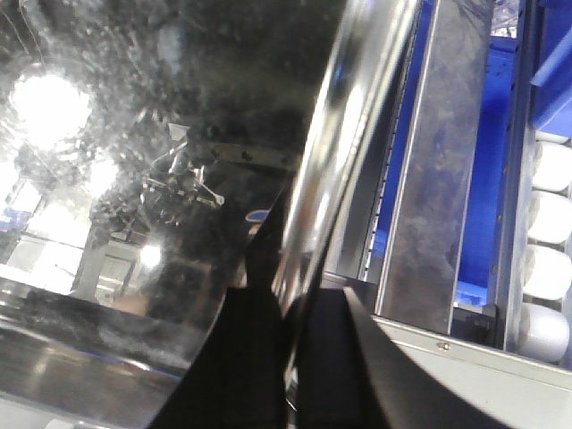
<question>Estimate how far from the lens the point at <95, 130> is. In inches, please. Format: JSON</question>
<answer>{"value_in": 11.6}</answer>
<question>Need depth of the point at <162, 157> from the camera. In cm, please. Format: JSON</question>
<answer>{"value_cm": 29.3}</answer>
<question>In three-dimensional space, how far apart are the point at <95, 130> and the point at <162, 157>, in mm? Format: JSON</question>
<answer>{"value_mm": 49}</answer>
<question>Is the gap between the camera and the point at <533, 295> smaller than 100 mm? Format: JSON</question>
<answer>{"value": false}</answer>
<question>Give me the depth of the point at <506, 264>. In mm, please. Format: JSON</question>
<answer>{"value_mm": 305}</answer>
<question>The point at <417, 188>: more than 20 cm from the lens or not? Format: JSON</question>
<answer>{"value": true}</answer>
